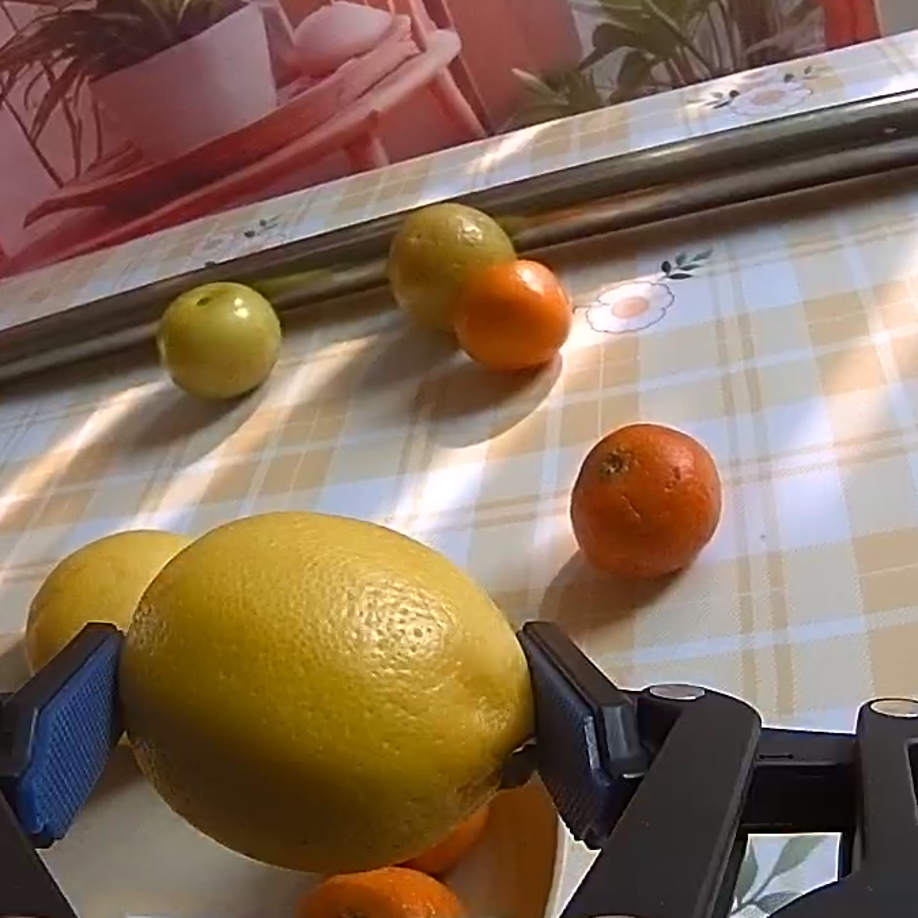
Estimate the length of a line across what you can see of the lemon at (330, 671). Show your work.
Actual size ≈ 4.8 cm
Opposite edges: (226, 845), (411, 539)
Size in the image = √((411 - 226)² + (845 - 539)²) = 358 px
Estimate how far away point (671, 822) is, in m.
0.071
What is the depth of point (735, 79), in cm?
45.4
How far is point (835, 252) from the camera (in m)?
0.310
